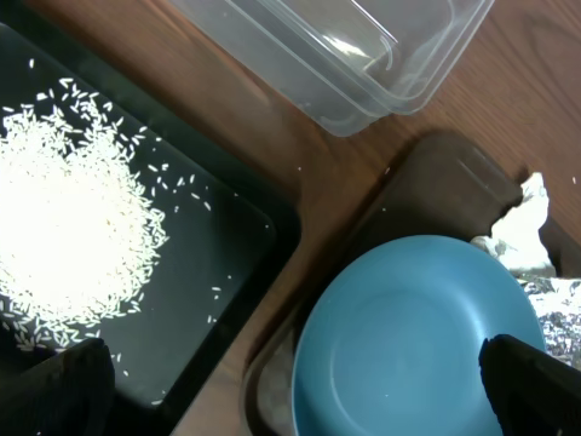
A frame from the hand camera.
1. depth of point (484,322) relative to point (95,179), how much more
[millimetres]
51 mm.
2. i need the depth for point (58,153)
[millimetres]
267 mm.
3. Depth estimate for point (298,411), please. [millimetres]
268 mm.
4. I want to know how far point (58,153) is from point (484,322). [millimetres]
348 mm.
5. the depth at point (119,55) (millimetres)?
286 mm.
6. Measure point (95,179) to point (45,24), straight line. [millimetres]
106 mm.
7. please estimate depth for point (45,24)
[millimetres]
260 mm.
